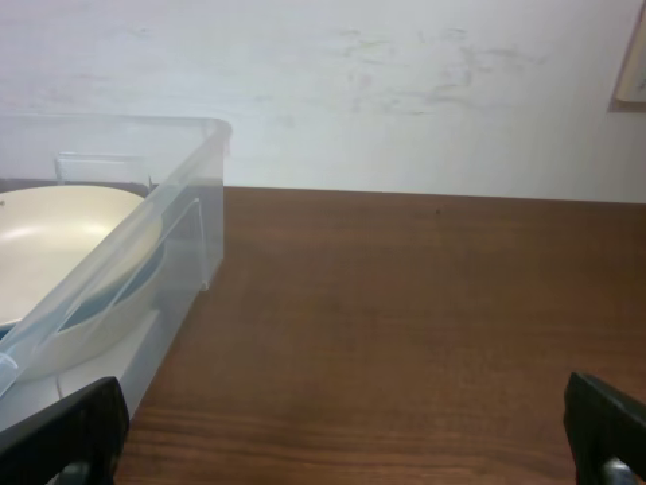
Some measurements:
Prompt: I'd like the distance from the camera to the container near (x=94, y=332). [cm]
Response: 23.0

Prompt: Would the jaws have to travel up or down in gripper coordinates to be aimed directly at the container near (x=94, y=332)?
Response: down

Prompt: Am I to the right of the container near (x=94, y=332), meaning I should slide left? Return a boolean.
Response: true

